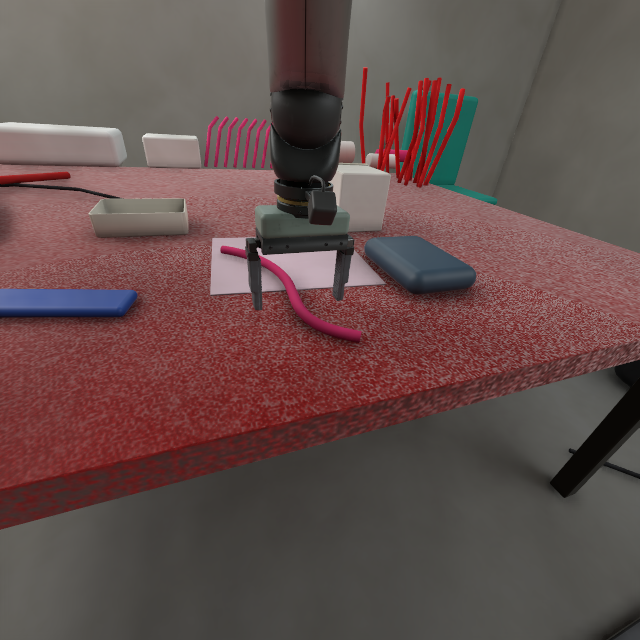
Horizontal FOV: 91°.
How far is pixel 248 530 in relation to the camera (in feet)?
2.828

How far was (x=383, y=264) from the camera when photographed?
1.919 ft

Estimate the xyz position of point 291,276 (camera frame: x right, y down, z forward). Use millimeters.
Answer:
(-51, -77, 558)

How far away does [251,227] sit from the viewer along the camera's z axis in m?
0.781

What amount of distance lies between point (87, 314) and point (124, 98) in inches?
79.87

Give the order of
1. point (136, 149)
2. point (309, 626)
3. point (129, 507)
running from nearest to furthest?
point (309, 626), point (129, 507), point (136, 149)

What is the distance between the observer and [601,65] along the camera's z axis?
6.896 ft

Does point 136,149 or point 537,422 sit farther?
point 136,149

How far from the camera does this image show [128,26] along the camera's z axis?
1642 millimetres

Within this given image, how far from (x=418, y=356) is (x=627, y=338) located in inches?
13.51

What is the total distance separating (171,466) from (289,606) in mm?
711

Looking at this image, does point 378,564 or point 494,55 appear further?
point 494,55

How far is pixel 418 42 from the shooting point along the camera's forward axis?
2.117m

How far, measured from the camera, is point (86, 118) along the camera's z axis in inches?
70.00

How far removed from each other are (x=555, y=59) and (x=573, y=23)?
19.8 cm

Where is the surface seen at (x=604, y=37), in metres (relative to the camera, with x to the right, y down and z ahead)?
(1.875, -1.862, 2.069)

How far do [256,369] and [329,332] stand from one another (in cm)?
10.9

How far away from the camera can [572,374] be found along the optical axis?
455 mm

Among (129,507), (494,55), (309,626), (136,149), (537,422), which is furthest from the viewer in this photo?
(494,55)

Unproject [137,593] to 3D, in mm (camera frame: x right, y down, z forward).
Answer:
(-428, 641, 736)

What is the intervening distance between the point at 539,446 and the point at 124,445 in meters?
1.372

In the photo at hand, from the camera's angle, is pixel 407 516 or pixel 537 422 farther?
pixel 537 422

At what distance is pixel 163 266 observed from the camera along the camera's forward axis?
563mm
